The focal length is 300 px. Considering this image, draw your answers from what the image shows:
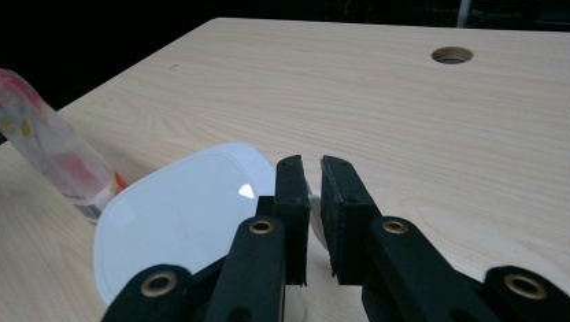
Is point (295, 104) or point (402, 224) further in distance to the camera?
point (295, 104)

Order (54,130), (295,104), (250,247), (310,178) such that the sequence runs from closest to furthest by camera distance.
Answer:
(250,247) < (54,130) < (310,178) < (295,104)

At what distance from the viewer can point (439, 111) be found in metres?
0.318

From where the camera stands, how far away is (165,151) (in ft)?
1.206

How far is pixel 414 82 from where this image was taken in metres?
0.365

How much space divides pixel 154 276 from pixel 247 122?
1.073 feet

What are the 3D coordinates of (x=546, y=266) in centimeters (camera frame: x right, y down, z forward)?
(17.1, 6.9, 19.3)

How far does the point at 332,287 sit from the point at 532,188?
177 millimetres

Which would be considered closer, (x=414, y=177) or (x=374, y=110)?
(x=414, y=177)

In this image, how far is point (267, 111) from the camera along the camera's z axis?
15.09 inches

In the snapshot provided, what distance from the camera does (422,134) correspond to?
0.299 meters

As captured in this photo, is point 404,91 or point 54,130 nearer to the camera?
point 54,130

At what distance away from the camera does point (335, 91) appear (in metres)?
0.386

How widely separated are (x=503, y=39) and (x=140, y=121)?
0.516m

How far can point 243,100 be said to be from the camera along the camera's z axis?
16.34 inches

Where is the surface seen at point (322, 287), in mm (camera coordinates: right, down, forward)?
(27, 90, 213)

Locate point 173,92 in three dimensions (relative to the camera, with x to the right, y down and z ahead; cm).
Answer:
(-17.9, -11.0, 47.7)

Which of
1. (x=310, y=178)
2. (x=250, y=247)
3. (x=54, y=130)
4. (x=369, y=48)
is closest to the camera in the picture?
(x=250, y=247)

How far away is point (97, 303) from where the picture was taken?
0.788 ft

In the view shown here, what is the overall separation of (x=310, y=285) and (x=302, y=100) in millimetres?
240

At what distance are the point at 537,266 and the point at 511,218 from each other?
0.037 metres

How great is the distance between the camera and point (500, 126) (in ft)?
0.937
